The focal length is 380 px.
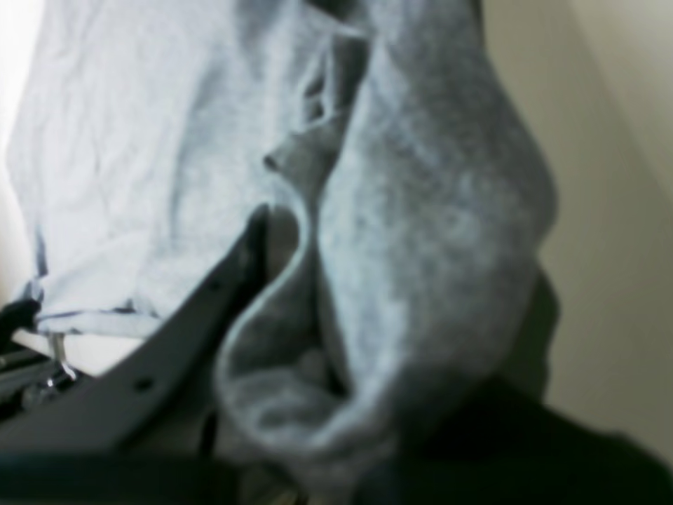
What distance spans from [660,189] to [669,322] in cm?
3.1

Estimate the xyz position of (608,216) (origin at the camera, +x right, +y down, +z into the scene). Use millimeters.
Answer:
(67, -9, 101)

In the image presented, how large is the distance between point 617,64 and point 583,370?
0.077m

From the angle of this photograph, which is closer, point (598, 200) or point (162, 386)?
point (162, 386)

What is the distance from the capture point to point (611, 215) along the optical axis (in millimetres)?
101

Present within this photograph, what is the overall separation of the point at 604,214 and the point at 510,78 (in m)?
0.042

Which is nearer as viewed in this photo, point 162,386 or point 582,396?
point 162,386

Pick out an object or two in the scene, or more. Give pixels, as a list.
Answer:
- cloth (411, 245)

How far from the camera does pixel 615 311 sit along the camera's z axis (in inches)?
4.04

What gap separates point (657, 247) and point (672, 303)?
0.044ft

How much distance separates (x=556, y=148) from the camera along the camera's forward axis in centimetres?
10.6

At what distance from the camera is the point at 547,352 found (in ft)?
0.348

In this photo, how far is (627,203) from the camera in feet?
0.323

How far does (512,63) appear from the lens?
4.17 inches

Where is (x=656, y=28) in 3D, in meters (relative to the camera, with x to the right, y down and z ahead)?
(0.071, -0.050, 0.091)

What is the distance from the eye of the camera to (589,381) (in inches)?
4.24

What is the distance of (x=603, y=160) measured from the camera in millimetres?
100
